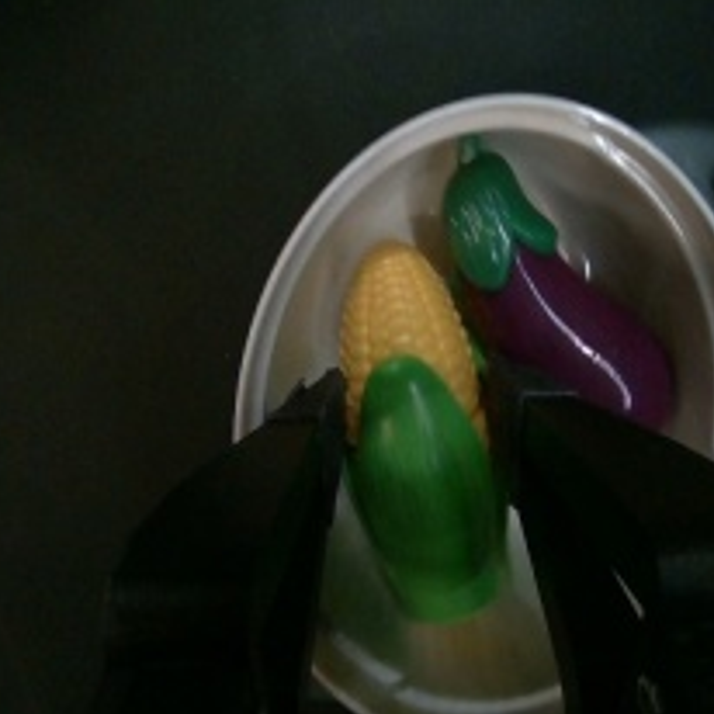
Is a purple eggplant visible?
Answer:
Yes
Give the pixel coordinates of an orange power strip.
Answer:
Not in the image
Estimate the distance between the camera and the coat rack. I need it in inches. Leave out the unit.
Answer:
No coat rack in this image
